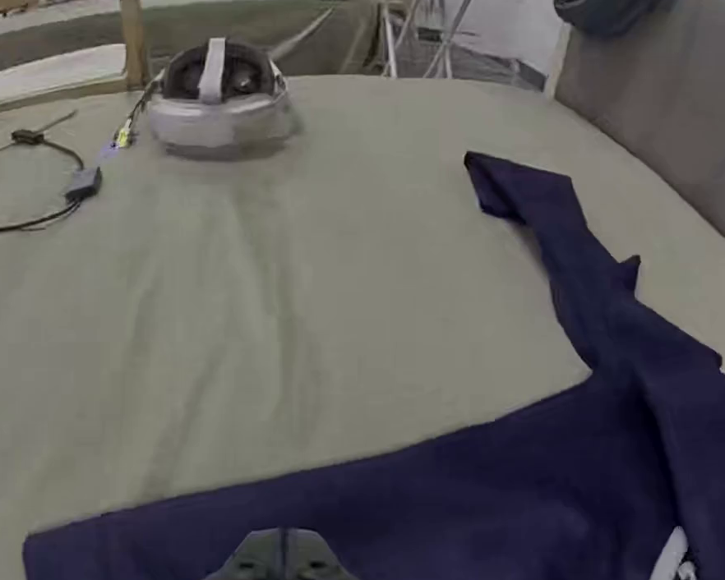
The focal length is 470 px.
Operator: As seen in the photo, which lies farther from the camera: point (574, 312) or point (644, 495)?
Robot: Point (574, 312)
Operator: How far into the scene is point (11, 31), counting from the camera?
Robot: 1.252 meters
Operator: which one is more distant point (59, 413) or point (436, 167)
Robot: Point (436, 167)
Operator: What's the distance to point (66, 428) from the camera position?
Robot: 0.256 meters
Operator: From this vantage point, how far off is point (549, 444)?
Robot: 0.300 meters
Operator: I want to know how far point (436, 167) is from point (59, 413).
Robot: 0.513 meters
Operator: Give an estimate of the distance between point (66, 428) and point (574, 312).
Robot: 0.421 meters
